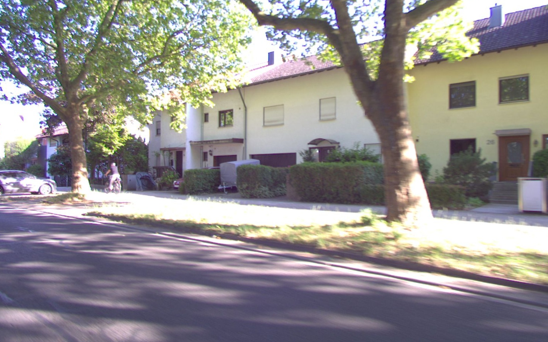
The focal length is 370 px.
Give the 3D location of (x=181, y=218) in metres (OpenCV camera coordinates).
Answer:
(-2.55, 1.28, 10.20)

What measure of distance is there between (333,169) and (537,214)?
6.99m

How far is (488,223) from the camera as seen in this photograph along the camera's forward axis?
9297 mm

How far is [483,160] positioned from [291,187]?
779 centimetres

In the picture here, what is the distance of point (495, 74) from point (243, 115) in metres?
14.9

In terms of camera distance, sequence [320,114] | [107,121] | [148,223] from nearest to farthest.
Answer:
[148,223] → [320,114] → [107,121]

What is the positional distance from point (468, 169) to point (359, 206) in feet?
15.3

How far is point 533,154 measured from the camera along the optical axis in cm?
1680

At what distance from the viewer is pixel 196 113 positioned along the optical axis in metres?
28.2

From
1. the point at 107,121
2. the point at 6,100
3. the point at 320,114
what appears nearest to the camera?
the point at 6,100

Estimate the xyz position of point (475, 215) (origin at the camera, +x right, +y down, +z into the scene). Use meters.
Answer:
(5.92, 1.26, 11.20)

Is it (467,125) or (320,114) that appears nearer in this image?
(467,125)

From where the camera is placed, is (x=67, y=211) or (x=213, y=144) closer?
(x=67, y=211)

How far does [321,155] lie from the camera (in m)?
22.0

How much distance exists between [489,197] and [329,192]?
7897 mm

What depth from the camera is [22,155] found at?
1678 inches

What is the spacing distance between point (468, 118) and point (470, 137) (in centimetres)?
89

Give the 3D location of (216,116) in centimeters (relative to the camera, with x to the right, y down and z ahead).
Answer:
(-435, -396, 2763)

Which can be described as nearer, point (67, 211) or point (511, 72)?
point (67, 211)

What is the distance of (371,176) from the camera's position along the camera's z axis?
50.9 ft

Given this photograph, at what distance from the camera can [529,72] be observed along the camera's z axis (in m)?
16.9

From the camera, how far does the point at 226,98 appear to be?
2698 cm

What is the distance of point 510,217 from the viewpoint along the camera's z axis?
10.7 metres
